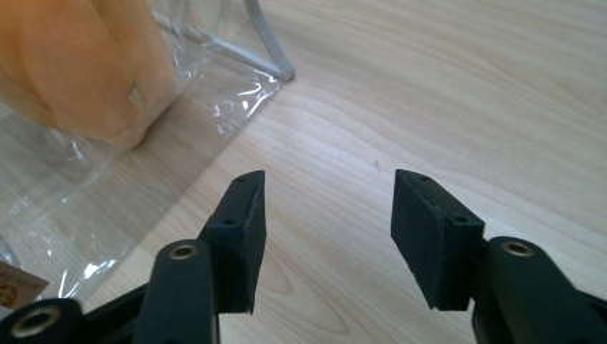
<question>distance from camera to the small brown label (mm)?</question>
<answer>166</answer>
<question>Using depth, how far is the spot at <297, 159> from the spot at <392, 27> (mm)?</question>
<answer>157</answer>
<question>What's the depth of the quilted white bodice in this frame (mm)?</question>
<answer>Not in view.</answer>
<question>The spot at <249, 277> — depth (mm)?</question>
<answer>75</answer>
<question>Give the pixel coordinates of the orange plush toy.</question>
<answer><79, 65></answer>
